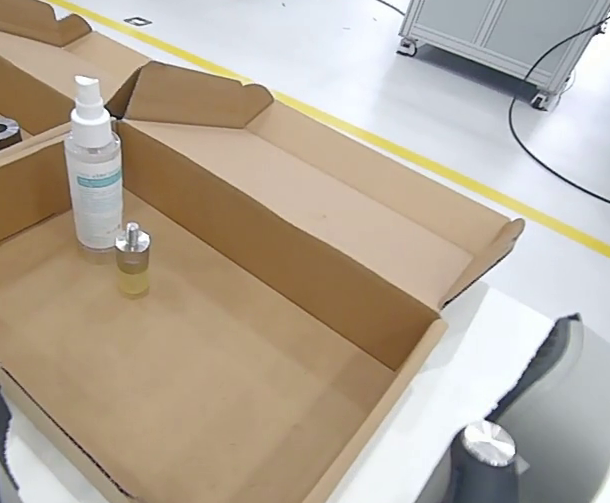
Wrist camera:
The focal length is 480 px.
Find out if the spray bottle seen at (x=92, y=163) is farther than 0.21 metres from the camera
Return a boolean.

true

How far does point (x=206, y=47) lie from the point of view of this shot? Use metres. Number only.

2.39

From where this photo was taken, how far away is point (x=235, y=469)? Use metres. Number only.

0.28

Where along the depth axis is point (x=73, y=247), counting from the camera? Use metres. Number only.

0.39

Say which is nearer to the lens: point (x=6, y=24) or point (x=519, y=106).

point (x=6, y=24)

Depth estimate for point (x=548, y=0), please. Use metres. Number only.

2.59

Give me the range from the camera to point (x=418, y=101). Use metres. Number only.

2.46

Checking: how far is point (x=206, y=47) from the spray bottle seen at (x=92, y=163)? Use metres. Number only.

2.28

